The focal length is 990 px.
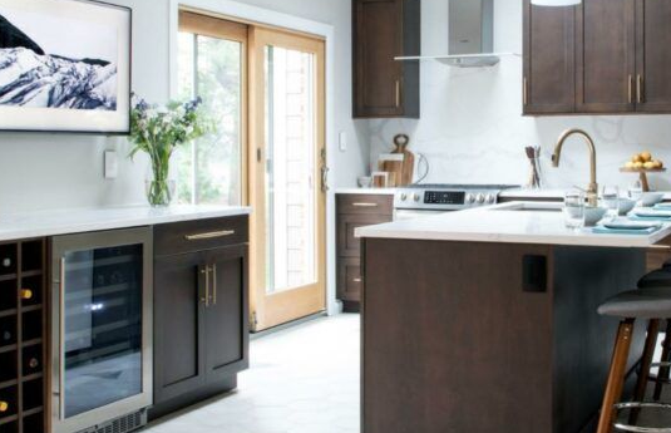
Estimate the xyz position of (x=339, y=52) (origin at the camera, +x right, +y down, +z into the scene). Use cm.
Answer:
(3, -115, 702)

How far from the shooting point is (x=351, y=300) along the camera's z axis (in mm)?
7102

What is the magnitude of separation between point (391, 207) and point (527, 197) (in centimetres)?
100

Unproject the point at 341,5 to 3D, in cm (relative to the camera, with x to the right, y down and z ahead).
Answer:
(5, -149, 705)

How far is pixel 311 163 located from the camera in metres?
6.82

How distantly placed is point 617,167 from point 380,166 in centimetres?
175

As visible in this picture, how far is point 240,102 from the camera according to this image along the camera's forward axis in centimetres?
613

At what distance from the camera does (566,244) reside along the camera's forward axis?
125 inches

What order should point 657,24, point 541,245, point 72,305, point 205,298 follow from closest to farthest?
point 541,245 → point 72,305 → point 205,298 → point 657,24

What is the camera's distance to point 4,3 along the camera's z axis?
411 centimetres

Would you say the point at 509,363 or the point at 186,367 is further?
the point at 186,367

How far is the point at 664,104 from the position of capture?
20.2ft

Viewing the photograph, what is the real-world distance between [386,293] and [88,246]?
117 cm

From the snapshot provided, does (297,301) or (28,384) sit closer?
(28,384)

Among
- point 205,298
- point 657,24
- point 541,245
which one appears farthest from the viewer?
point 657,24

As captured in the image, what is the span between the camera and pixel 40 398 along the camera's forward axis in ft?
12.3

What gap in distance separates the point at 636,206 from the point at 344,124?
2.84 m

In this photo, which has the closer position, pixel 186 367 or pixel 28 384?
pixel 28 384

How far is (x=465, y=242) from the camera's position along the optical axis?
336cm

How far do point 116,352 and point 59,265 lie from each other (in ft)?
1.68

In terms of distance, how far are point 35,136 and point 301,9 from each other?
2523mm

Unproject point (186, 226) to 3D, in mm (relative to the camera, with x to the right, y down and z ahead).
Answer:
(-641, 44, 4429)

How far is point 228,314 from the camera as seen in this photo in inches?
188
